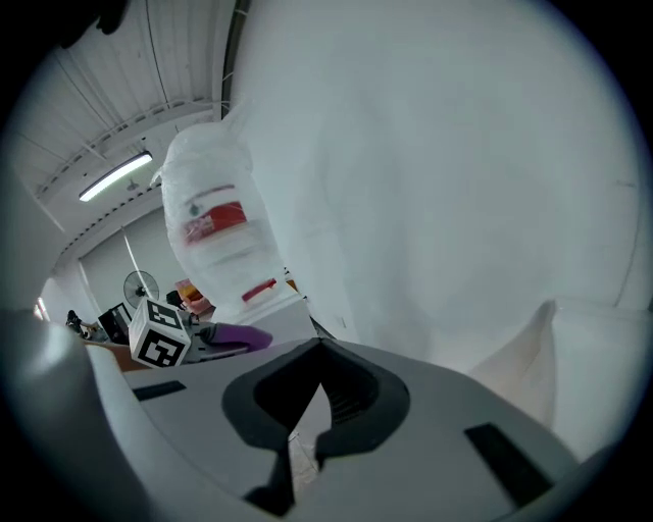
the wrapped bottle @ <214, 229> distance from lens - 30.8 centimetres
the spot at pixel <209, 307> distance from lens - 253.9 centimetres
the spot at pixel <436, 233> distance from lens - 29.1 centimetres
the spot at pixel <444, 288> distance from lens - 31.7 centimetres
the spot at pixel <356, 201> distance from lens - 44.8 centimetres
